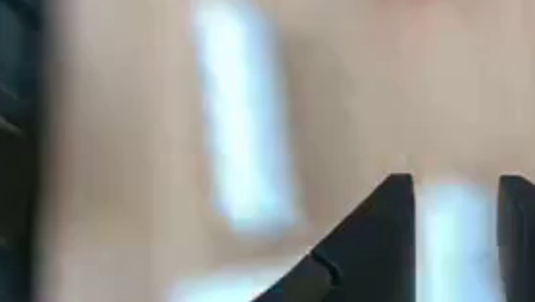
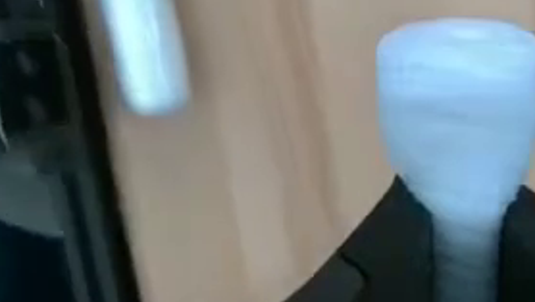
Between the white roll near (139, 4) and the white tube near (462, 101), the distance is 0.178 m.
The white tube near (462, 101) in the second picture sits 0.084 m from the camera.
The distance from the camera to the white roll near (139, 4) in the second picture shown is 0.240 m.
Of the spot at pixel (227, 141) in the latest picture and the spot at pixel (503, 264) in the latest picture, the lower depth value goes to the spot at pixel (503, 264) in the latest picture.
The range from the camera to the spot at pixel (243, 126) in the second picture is 0.275 m.
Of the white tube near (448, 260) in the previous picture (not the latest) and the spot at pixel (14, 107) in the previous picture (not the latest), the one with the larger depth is the spot at pixel (14, 107) in the previous picture (not the latest).
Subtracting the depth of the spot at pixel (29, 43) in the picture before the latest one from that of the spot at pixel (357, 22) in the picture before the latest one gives -0.051 m.
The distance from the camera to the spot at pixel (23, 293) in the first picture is 0.258 m.
